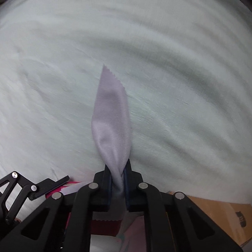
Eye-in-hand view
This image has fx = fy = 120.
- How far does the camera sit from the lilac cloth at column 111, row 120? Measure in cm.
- 9.7 centimeters
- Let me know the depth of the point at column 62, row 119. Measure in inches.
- 4.0 inches
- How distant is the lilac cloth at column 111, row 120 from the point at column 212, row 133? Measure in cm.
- 9.3 centimeters
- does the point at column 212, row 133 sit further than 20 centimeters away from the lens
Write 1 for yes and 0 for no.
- 0
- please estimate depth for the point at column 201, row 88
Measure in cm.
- 8.5 centimeters
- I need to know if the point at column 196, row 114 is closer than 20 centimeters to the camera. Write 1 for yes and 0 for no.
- 1
